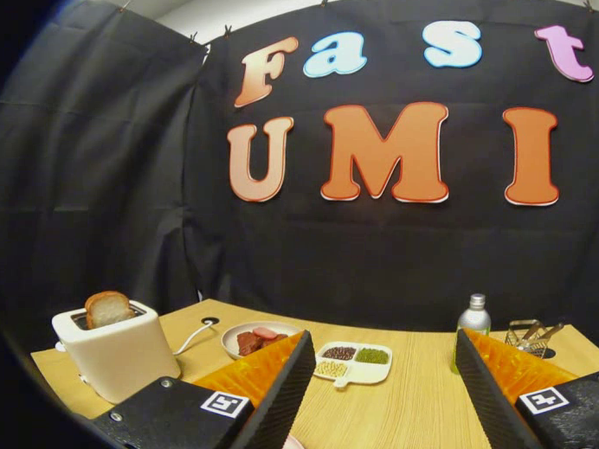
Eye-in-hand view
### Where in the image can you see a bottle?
(474, 317)

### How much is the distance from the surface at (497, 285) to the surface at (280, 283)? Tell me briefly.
69.1cm

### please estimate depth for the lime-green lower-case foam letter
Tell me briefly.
This image doesn't seem to have a lime-green lower-case foam letter in it.

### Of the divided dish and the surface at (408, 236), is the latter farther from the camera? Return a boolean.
true

